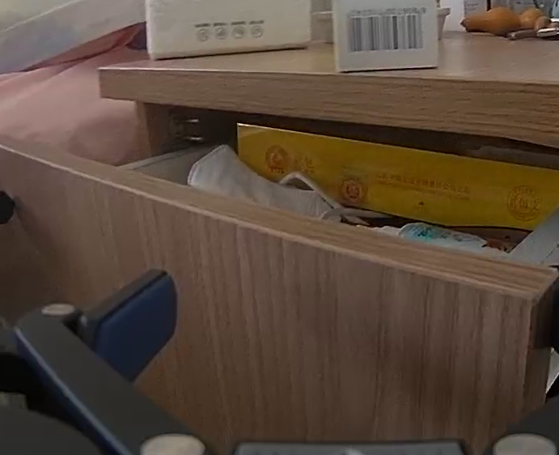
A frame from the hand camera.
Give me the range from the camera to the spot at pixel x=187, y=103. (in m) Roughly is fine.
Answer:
0.39 m
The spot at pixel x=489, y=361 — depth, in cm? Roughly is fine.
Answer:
11 cm
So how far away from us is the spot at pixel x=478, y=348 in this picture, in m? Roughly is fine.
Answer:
0.11 m
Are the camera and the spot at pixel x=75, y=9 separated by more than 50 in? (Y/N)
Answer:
N
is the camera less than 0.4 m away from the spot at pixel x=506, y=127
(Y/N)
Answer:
Y
